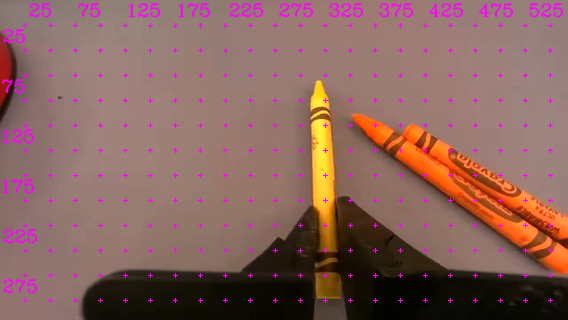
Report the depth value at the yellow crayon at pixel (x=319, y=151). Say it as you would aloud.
Ten centimetres
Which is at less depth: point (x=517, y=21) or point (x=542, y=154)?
Point (x=542, y=154)
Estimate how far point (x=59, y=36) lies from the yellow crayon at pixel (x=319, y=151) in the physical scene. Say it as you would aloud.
Fourteen centimetres
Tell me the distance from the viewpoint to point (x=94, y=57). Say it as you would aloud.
Thirteen centimetres
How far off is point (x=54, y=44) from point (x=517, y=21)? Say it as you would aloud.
Twenty-two centimetres
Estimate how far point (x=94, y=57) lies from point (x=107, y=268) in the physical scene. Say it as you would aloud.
Ten centimetres
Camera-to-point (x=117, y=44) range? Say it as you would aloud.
Fourteen centimetres
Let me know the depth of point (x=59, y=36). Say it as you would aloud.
Fourteen centimetres
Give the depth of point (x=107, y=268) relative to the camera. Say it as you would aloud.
Nine centimetres
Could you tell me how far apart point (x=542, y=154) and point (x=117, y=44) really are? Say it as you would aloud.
Nineteen centimetres
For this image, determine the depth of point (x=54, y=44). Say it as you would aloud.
Fourteen centimetres
